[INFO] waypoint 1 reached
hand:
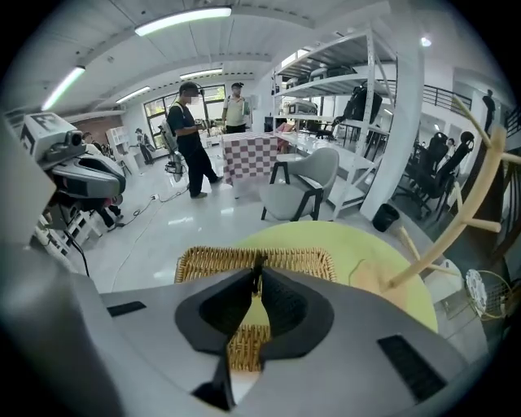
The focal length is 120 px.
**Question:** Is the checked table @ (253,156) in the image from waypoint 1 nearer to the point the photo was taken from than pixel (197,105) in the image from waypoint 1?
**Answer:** yes

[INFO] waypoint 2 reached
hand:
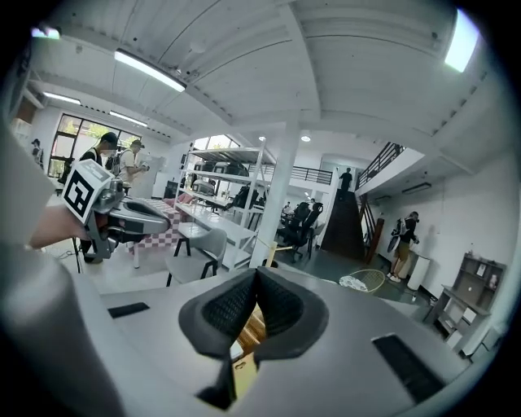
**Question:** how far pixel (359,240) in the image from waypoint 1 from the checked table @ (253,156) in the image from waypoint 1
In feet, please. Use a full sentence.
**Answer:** The 3D distance between pixel (359,240) in the image from waypoint 1 and the checked table @ (253,156) in the image from waypoint 1 comes to 4.4 ft.

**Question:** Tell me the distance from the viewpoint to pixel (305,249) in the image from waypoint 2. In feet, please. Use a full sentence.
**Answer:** Pixel (305,249) in the image from waypoint 2 sits 9.3 ft from the camera.

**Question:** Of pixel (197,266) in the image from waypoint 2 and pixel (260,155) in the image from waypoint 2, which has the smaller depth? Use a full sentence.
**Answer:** Between pixel (197,266) in the image from waypoint 2 and pixel (260,155) in the image from waypoint 2, the one more in the foreground is pixel (197,266) in the image from waypoint 2.

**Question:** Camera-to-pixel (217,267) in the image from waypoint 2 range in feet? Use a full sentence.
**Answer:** The range from the camera to pixel (217,267) in the image from waypoint 2 is 3.2 ft.

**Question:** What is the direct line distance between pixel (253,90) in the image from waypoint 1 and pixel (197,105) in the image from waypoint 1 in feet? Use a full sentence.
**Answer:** The straight-line distance between pixel (253,90) in the image from waypoint 1 and pixel (197,105) in the image from waypoint 1 is 7.4 ft.

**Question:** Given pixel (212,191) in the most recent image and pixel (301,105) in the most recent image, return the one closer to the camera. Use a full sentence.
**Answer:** Comparing how far pixel (212,191) in the most recent image and pixel (301,105) in the most recent image are from the camera, the nearer is pixel (301,105) in the most recent image.

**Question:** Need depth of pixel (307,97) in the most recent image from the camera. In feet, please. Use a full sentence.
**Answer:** Seen from the camera, pixel (307,97) in the most recent image lies at a depth of 4.9 ft.

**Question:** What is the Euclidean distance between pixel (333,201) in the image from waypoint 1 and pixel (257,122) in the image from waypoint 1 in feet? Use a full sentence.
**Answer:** The estimated distance from pixel (257,122) in the image from waypoint 1 to pixel (333,201) in the image from waypoint 1 is 16.0 ft.

